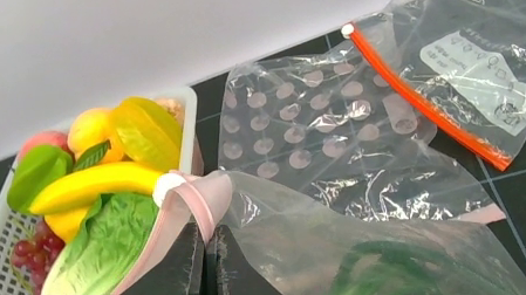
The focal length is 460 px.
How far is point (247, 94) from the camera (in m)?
0.62
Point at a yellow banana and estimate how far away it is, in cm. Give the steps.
Position in the image: (76, 190)
Edge pixels: (36, 197), (161, 172)
Size in pixels = sqrt((161 - 36)^2 + (197 - 172)^2) = 127 px
True size: about 13.3 cm
Distance from the camera = focal length * true size / size in pixels = 460 * 13.3 / 127 = 48.2 cm
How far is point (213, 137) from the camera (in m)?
0.61
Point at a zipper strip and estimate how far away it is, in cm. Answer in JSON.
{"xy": [479, 146], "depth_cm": 43.1}
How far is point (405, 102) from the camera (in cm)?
50.5
